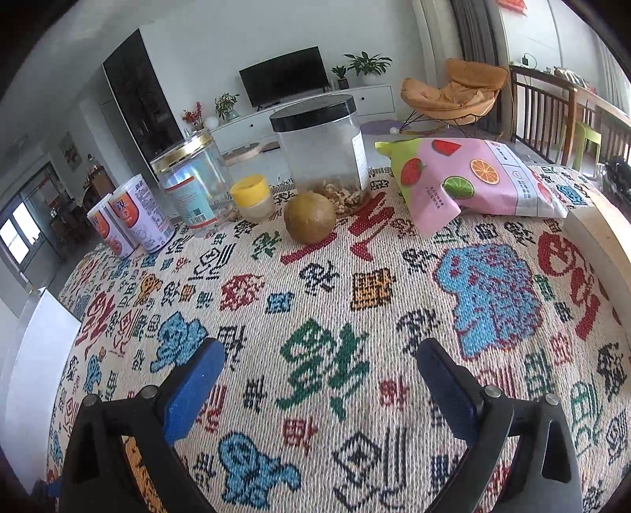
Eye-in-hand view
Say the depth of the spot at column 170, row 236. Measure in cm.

I'd say 33.0 cm.

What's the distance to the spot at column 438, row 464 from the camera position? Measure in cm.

About 8.8 cm from the camera.

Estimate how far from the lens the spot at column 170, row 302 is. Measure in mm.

It's 232 mm away.

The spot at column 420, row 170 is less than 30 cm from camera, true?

yes

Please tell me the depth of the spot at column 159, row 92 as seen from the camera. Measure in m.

Somewhere near 1.840 m.

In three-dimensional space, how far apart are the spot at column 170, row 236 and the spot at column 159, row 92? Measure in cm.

approx 308.5 cm

